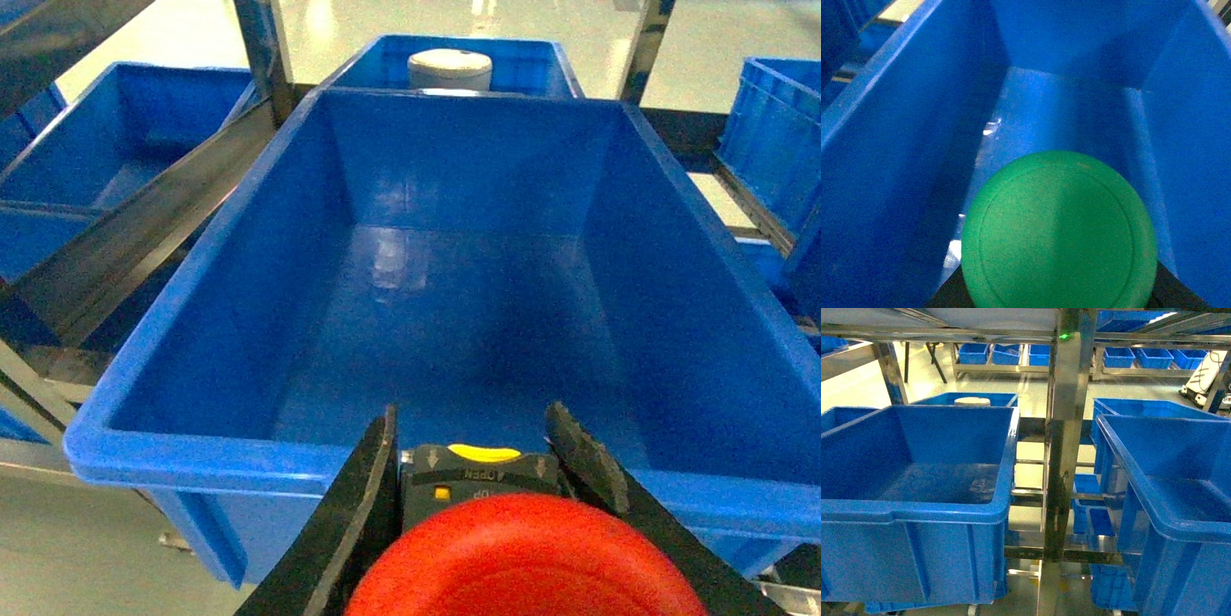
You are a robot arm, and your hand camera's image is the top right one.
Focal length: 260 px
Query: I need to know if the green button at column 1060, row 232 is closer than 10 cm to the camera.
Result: Yep.
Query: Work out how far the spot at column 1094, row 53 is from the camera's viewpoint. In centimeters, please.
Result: 46.0 cm.
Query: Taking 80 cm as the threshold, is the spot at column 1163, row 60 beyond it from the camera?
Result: Nope.
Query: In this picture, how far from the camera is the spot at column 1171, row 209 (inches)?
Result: 13.0 in.
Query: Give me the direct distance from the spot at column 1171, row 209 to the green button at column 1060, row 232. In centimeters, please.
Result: 32.3 cm.
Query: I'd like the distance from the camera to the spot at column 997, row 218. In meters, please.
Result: 0.065 m.
